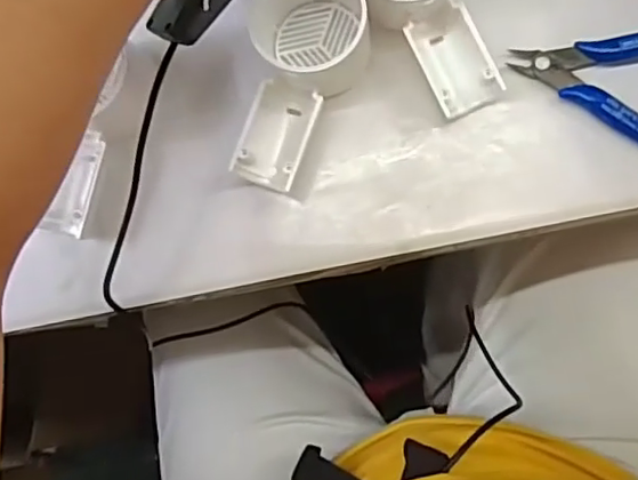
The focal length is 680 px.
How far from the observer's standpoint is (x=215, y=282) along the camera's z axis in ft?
1.25

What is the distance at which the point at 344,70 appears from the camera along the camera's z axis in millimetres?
366

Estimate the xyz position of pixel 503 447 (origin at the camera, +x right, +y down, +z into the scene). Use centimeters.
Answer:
(10.8, 11.8, 40.2)

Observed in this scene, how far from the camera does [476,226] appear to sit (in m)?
0.36

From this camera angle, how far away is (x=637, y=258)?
0.48m

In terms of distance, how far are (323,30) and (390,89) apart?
0.05 metres

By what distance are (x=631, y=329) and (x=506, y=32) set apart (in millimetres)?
237

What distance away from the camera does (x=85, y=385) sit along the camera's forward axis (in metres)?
0.88

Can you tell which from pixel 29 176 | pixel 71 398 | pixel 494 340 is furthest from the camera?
pixel 71 398

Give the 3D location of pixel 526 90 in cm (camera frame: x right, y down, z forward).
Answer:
(11.3, -8.2, 35.4)

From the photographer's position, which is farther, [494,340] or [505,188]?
[494,340]

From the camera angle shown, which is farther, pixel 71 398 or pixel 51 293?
pixel 71 398

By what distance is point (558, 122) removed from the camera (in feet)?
1.15

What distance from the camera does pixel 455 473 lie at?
14.86 inches

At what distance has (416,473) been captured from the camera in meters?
0.38

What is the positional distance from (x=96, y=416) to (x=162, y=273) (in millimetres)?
587

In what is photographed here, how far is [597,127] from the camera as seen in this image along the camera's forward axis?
1.132 ft

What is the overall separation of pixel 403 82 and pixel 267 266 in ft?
0.41

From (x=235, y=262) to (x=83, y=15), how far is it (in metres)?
0.17

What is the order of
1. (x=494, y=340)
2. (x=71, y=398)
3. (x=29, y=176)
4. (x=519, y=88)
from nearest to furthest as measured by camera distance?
(x=29, y=176), (x=519, y=88), (x=494, y=340), (x=71, y=398)

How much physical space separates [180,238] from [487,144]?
177 mm

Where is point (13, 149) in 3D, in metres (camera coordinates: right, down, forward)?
(-0.101, -0.031, 0.227)

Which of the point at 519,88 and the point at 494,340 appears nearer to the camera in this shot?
the point at 519,88
